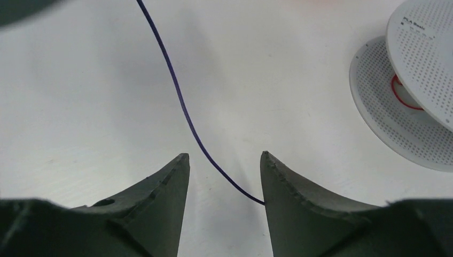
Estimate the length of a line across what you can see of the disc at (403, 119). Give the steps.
Physical size ≈ 16.8 cm
Edge pixels: (357, 54), (440, 170)
Size in the image = √((440 - 357)² + (170 - 54)²) = 143 px
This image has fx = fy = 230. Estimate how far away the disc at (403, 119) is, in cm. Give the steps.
Distance = focal length × physical size / size in the image = 230 × 16.8 / 143 = 27.0 cm
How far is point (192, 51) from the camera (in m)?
0.28
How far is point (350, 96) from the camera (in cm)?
28.4
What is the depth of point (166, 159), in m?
0.23
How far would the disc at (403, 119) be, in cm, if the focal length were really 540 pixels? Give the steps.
Distance = focal length × physical size / size in the image = 540 × 16.8 / 143 = 63.4 cm
